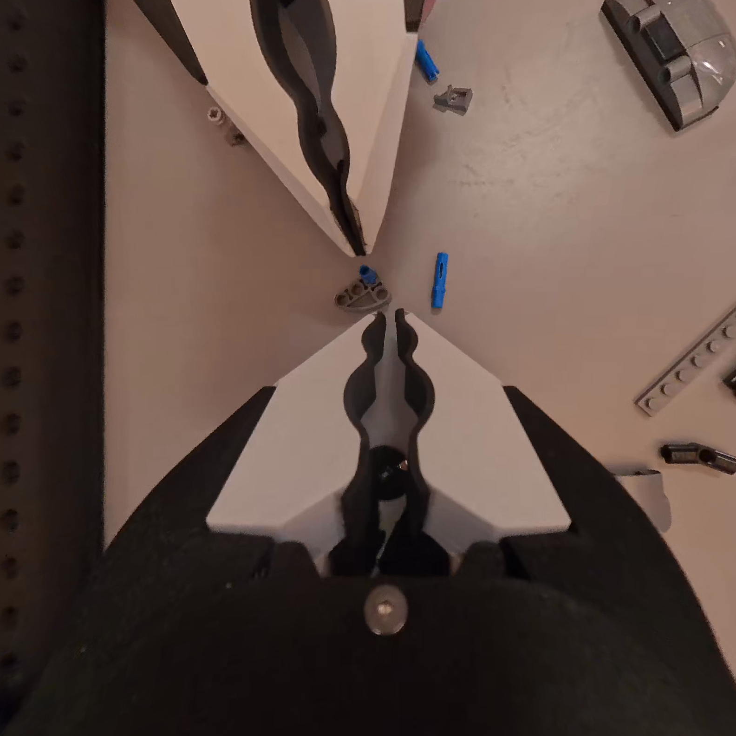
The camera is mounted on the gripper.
Of the dark studded mat at column 17, row 291 and the loose blue pin at column 439, row 280, the one farther from the camera is the dark studded mat.
Of the point at column 586, row 625 and the beam at column 360, row 295, the one farther from the camera is the beam at column 360, row 295.
Of the point at column 323, row 25 and the point at column 689, row 213, the one farther from the camera is the point at column 323, row 25.
The distance from the camera to the point at column 309, row 262 is 17.8 centimetres.
Going straight from the loose blue pin at column 439, row 280 to the beam at column 360, row 295 covers 3.6 centimetres.
The camera is separated from the point at column 532, row 173 by 15.6 centimetres.
From the lens, the point at column 409, row 496 is about 16.7 centimetres away.
